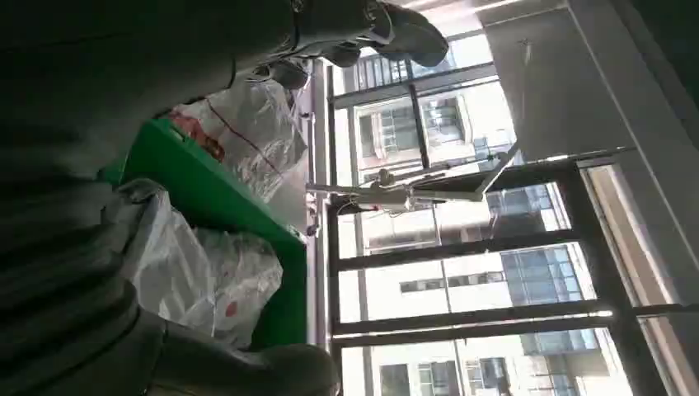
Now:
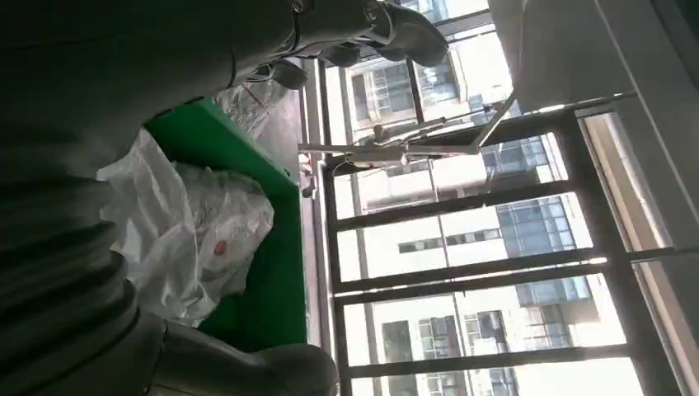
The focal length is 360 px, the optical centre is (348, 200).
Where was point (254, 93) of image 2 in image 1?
[271, 161]
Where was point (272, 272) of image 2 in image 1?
[277, 328]
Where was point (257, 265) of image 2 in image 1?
[263, 320]
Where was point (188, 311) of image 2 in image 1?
hidden
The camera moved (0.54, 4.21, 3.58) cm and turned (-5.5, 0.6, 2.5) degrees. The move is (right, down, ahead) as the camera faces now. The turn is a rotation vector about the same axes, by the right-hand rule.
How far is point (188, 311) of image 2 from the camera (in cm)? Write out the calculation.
Same point in image 1: hidden, so can't triangulate
Depth ≈ 32.5 cm
